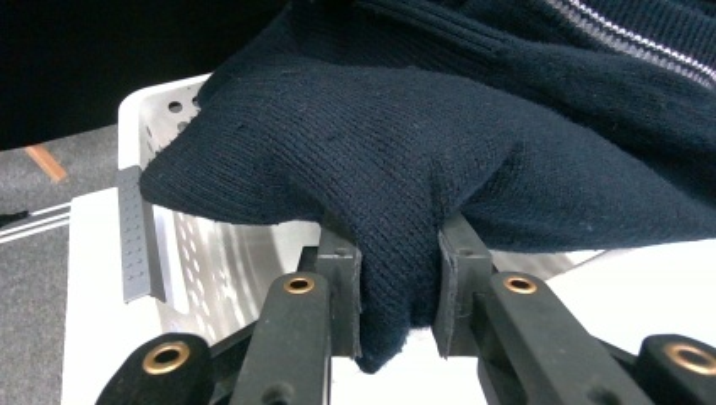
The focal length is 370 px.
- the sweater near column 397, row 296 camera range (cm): 8
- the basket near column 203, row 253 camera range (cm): 24
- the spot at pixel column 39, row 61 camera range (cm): 85
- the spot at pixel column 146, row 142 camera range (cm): 21
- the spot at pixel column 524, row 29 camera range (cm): 14
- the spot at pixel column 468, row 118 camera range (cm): 9
